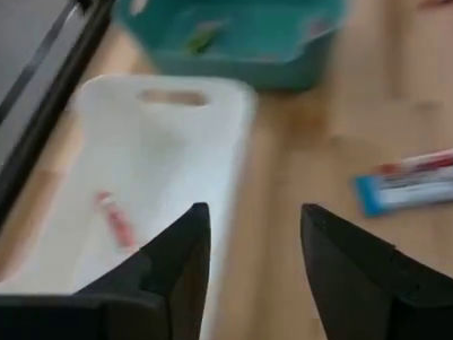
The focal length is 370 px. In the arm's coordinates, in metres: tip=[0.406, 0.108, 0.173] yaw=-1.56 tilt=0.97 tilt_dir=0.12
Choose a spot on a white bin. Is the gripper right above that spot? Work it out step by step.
White bin: at (154, 163)
Where the gripper would land: (279, 327)
Gap right in the picture ≈ -0.098 m
Gap up in the picture ≈ 0.134 m
Picture right, in the arm's axes = (cos(yaw), sin(yaw)) = (cos(-1.56), sin(-1.56)) = (0.011, -1.000)
Picture up, in the arm's axes = (-sin(yaw), cos(yaw)) = (1.000, 0.011)
Move = gap right · picture right + gap up · picture up = -0.098 · (0.011, -1.000) + 0.134 · (1.000, 0.011) = (0.133, 0.099) m
Target = tip + move = (0.406, 0.108) + (0.133, 0.099) = (0.539, 0.207) m
Length of the move = √(0.133² + 0.099²) = 0.166 m
Lined up (within 0.02 m)? 0.166 ≥ 0.02, so no
